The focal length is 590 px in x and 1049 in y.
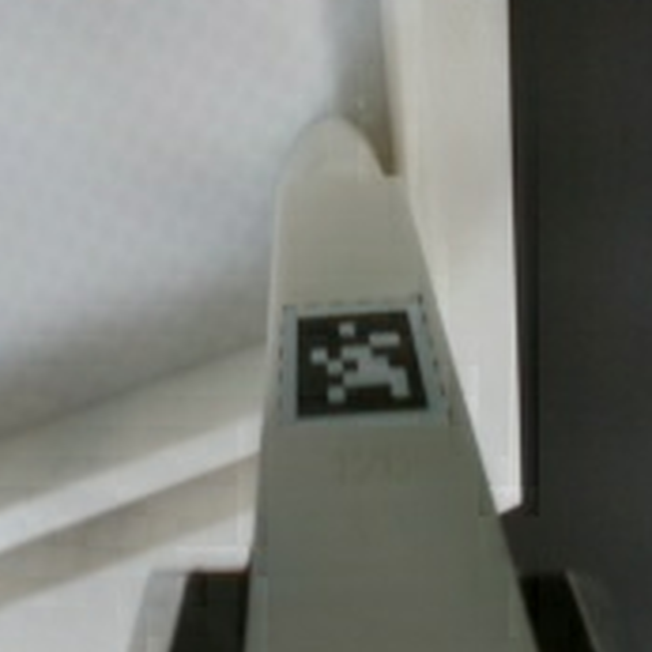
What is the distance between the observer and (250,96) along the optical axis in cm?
17.0

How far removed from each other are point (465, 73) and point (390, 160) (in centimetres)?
3.4

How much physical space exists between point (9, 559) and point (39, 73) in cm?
8.1

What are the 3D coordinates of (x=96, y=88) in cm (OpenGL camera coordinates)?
(-6.4, 3.7, -16.6)

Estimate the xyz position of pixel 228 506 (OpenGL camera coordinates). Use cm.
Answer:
(-2.9, -3.0, -17.5)

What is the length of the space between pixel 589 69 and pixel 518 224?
33 mm

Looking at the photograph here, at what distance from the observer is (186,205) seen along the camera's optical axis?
176 mm

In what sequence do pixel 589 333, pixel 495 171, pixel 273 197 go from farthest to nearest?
pixel 589 333 → pixel 273 197 → pixel 495 171

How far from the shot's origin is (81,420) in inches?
7.25

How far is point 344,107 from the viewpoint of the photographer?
0.17 m

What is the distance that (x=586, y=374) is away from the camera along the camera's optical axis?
0.20 m

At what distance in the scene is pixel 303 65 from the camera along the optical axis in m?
0.17

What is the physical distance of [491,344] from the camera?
167 mm

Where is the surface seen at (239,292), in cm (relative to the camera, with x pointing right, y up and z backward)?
(-2.7, 0.6, -18.4)

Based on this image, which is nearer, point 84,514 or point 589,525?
point 84,514

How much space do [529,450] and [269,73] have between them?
11.6cm

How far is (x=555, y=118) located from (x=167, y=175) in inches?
4.61

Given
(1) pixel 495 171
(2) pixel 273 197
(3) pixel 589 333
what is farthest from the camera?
(3) pixel 589 333

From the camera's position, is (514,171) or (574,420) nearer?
(514,171)

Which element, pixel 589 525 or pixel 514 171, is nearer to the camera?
pixel 514 171

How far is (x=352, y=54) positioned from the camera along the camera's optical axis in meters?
0.17

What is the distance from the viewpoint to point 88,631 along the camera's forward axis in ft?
0.58

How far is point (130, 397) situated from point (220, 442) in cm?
3.8
